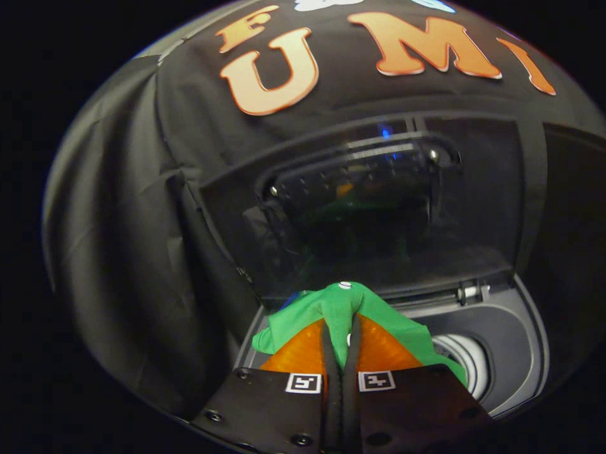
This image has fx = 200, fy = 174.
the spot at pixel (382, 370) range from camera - 7 cm
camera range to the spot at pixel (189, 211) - 61 cm
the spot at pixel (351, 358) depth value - 8 cm
